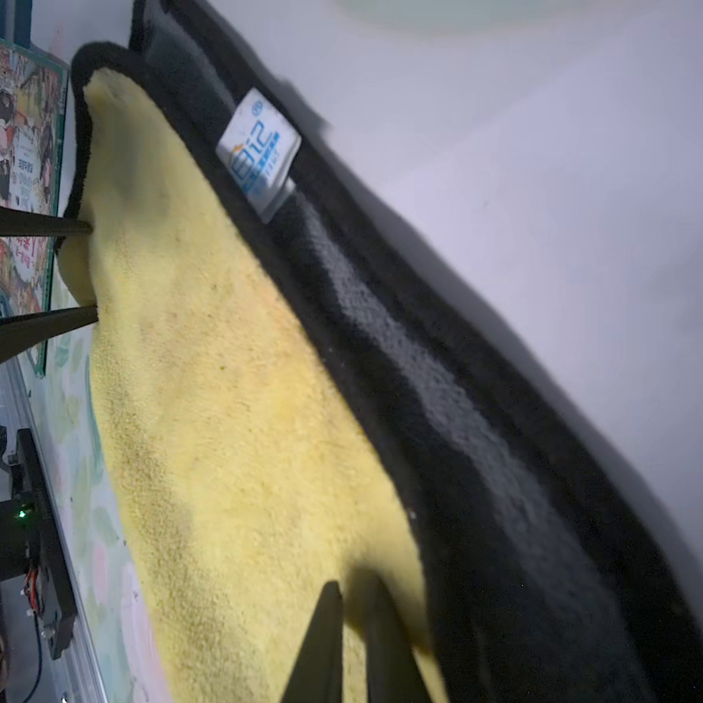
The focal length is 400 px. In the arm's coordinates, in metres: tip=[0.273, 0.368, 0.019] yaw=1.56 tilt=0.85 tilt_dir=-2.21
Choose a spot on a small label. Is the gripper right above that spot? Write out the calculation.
Small label: pixel (258, 160)
Where the gripper would land: (346, 596)
Error right in the image ≈ -0.031 m
Error up in the image ≈ 0.105 m
Image right, in the arm's axes = (cos(yaw), sin(yaw)) = (cos(1.56), sin(1.56)) = (0.011, 1.000)
Image up, in the arm's axes = (-sin(yaw), cos(yaw)) = (-1.000, 0.011)
Move = error right * image right + error up * image up = -0.031 * (0.011, 1.000) + 0.105 * (-1.000, 0.011) = (-0.105, -0.030) m
New position = tip + move = (0.273, 0.368) + (-0.105, -0.030) = (0.168, 0.338) m
Distance to move = sqrt((-0.105)^2 + (-0.030)^2) = 0.109 m
Lined up (within 0.02 m)? 0.109 >= 0.02, so no
